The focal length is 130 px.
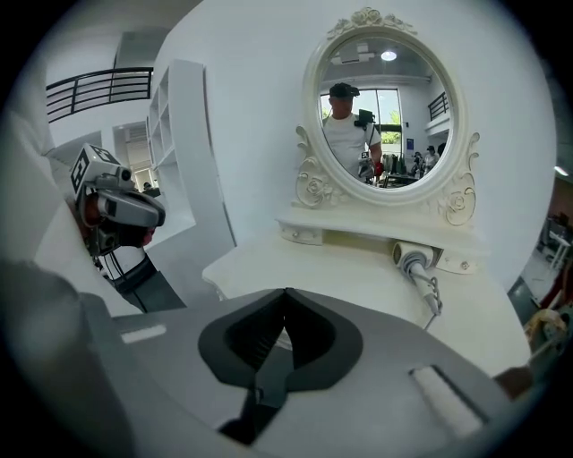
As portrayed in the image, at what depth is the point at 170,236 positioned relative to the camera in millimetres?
692

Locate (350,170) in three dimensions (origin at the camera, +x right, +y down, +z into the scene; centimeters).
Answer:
(22.6, -20.1, 43.8)

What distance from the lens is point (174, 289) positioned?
72.1cm

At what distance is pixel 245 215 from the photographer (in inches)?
35.81

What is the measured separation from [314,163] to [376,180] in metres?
0.229

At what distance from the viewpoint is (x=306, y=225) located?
1.483ft

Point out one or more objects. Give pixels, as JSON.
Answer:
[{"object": "hair dryer", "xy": [412, 262]}]

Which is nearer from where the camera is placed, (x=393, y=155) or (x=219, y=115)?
(x=393, y=155)

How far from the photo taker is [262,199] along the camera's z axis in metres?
0.754

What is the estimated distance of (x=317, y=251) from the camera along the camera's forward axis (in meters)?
0.453

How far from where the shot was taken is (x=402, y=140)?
0.331 m

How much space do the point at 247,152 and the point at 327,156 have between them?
0.467m

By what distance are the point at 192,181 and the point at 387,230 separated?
1.055 metres

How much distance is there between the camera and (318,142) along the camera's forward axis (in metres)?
0.422

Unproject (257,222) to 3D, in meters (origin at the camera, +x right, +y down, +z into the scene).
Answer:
(-0.195, -0.028, 0.866)

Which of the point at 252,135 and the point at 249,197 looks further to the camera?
the point at 249,197

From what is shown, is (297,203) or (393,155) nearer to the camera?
(393,155)

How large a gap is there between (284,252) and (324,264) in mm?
146
